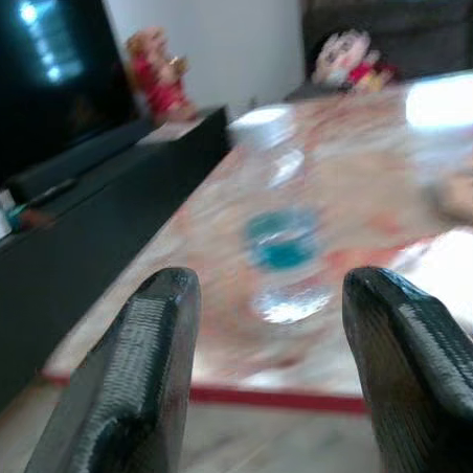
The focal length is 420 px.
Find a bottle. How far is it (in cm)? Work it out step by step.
Position in the image: (280, 229)
Endpoints: (261, 108), (294, 321)
Apparent size = √((294 - 261)² + (321 - 108)²) = 216 px
Actual size ≈ 13.9 cm
Distance = focal length × actual size / apparent size = 420 × 13.9 / 216 = 27.0 cm
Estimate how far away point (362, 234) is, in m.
0.377
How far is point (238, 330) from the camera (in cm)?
29.4
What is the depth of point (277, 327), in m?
0.288
